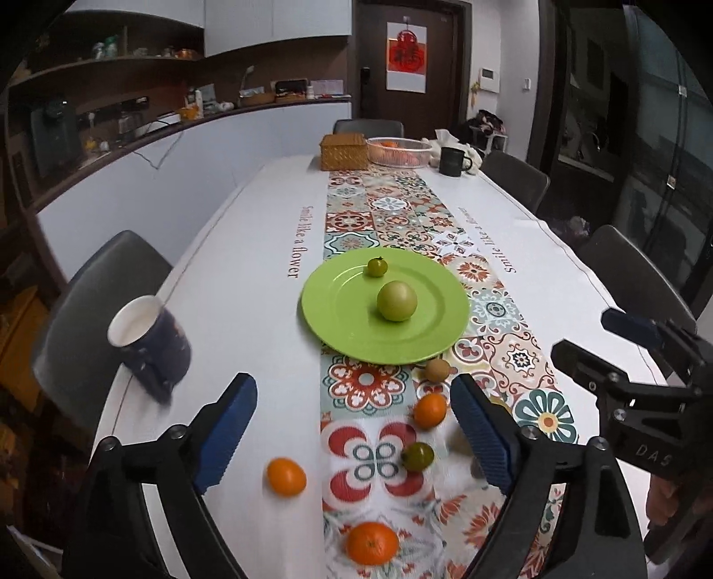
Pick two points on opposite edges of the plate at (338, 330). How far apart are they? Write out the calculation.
Actual size: about 21.9 cm
Edge pixels: (300, 297), (470, 315)
Apparent size = sqrt((470 - 300)^2 + (315 - 297)^2) = 171 px
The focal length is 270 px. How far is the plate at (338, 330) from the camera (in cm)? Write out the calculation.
Depth = focal length * actual size / apparent size = 270 * 21.9 / 171 = 34.6 cm
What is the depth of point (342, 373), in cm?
29.0
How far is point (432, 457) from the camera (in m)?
0.203
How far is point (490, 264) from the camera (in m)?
0.444
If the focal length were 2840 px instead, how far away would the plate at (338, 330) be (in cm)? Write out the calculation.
Depth = focal length * actual size / apparent size = 2840 * 21.9 / 171 = 363.7 cm
